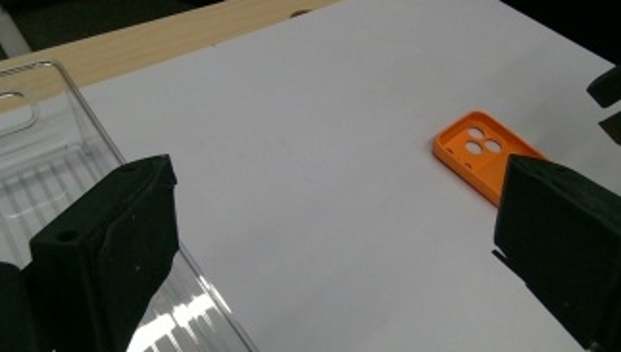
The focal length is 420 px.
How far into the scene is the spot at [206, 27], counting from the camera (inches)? 18.4 in from the camera.
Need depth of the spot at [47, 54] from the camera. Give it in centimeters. About 40.2 cm from the camera.
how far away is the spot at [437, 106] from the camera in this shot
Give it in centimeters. 40.2 cm or so.
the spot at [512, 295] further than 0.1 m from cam yes
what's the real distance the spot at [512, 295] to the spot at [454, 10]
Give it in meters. ~0.388 m
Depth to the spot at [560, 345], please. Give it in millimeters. Roughly 263 mm from the viewpoint.
